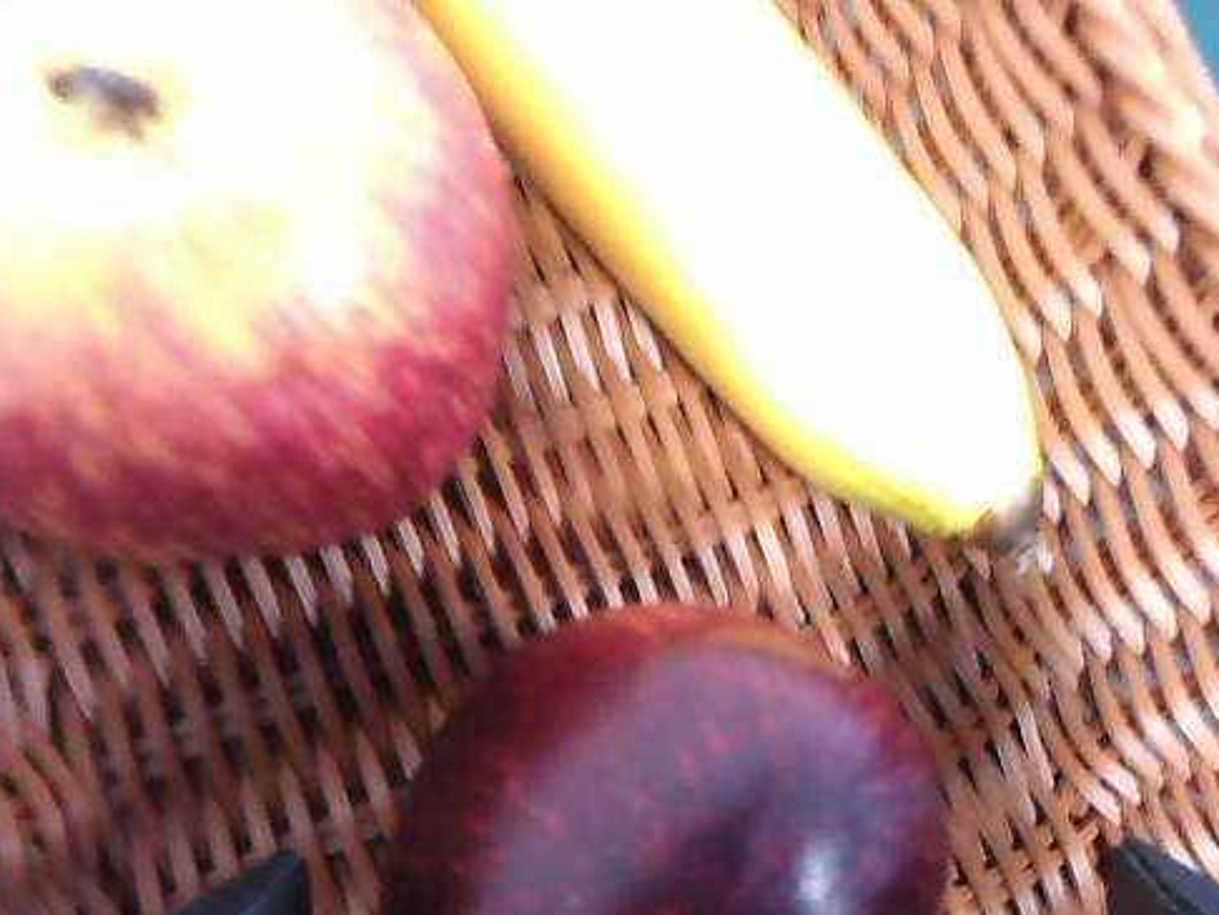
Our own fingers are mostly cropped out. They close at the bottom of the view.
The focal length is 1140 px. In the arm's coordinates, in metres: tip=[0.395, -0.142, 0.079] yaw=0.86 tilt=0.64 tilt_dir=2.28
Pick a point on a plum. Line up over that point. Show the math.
Plum: at (663, 893)
Where the gripper would land: (722, 876)
Error right in the image: about -0.007 m
Error up in the image: about -0.002 m
Image right, in the arm's axes = (cos(yaw), sin(yaw)) = (cos(0.86), sin(0.86)) = (0.652, 0.758)
Image up, in the arm's axes = (-sin(yaw), cos(yaw)) = (-0.758, 0.652)
Move = error right * image right + error up * image up = -0.007 * (0.652, 0.758) + (-0.002) * (-0.758, 0.652) = (-0.003, -0.007) m
Goal = tip + move = (0.395, -0.142) + (-0.003, -0.007) = (0.392, -0.149) m
Length of the move = sqrt((-0.003)^2 + (-0.007)^2) = 0.008 m
Already lined up (within 0.02 m)? 0.008 < 0.02, so yes
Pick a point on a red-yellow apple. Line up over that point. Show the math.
Red-yellow apple: at (194, 261)
Where the gripper would land: (722, 876)
Error right in the image: about -0.051 m
Error up in the image: about 0.053 m
Image right, in the arm's axes = (cos(yaw), sin(yaw)) = (cos(0.86), sin(0.86)) = (0.652, 0.758)
Image up, in the arm's axes = (-sin(yaw), cos(yaw)) = (-0.758, 0.652)
Move = error right * image right + error up * image up = -0.051 * (0.652, 0.758) + 0.053 * (-0.758, 0.652) = (-0.073, -0.004) m
Goal = tip + move = (0.395, -0.142) + (-0.073, -0.004) = (0.322, -0.146) m
Length of the move = sqrt((-0.073)^2 + (-0.004)^2) = 0.073 m
Already lined up (within 0.02 m)? 0.073 >= 0.02, so no
